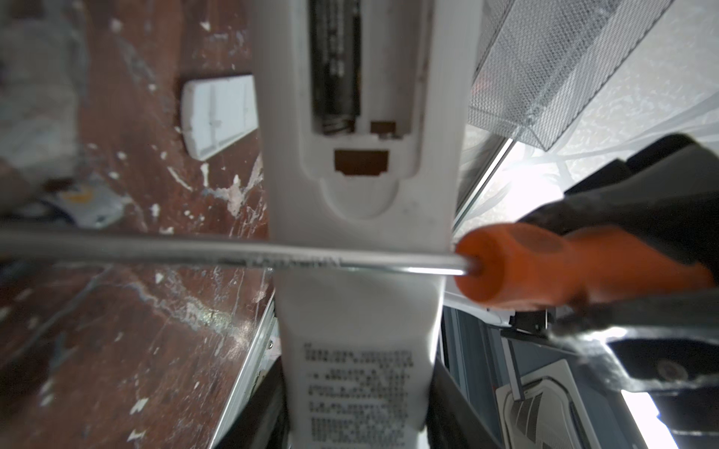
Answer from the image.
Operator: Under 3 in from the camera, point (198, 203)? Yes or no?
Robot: no
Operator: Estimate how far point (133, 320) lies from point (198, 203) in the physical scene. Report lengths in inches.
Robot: It's about 1.8 in.
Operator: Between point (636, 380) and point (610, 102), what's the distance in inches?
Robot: Approximately 24.3 in.
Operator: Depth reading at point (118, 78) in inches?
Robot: It's 2.4 in away.
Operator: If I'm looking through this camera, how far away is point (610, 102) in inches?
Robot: About 19.1 in from the camera.
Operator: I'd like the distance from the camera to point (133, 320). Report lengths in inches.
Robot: I'd say 3.4 in.
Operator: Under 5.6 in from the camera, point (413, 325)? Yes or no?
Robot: yes
